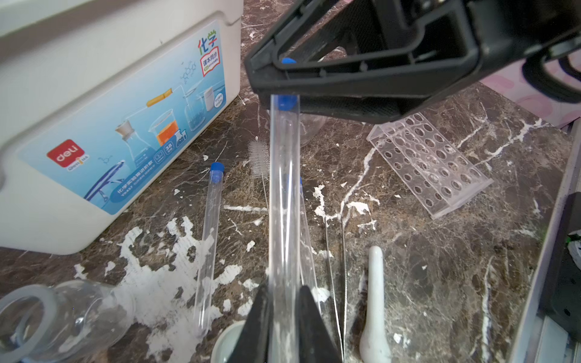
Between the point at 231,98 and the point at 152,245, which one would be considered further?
the point at 231,98

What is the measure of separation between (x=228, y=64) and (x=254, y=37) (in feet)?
0.663

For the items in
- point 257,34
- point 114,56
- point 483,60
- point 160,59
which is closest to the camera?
point 483,60

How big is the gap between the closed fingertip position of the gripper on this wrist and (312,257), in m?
0.124

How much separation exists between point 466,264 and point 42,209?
1.280ft

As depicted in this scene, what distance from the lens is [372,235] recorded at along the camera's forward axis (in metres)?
0.234

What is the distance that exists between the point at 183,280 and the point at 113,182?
10.4 cm

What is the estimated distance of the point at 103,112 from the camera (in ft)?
0.470

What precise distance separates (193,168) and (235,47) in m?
0.146

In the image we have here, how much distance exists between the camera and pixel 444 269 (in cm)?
22.4

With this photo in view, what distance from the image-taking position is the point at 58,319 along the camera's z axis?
11.2 cm

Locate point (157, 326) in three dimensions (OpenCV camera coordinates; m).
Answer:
(-0.108, 0.118, 0.176)

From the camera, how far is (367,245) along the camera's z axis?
0.228m

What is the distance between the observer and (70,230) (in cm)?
16.6

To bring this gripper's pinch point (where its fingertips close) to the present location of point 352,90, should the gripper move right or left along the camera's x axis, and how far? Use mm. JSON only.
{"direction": "right", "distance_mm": 30}

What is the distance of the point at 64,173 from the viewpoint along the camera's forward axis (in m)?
0.140

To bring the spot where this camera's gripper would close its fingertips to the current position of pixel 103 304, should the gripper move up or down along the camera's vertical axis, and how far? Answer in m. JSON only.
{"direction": "down", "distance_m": 0.032}

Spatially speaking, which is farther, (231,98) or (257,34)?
(257,34)

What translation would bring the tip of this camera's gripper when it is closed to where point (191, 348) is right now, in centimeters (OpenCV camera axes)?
(-7.6, 8.1, 7.7)

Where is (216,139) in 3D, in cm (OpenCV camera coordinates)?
(-8.9, -5.2, 27.4)

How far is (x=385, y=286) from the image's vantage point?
21.0 centimetres

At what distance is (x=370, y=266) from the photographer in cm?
21.0

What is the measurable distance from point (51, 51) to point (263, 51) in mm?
112

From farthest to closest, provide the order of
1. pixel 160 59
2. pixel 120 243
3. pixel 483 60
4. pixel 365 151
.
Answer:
1. pixel 365 151
2. pixel 120 243
3. pixel 160 59
4. pixel 483 60

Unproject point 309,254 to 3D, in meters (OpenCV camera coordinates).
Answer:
(0.028, 0.072, 0.214)

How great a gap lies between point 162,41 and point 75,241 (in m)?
0.174

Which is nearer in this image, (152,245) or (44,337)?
(44,337)
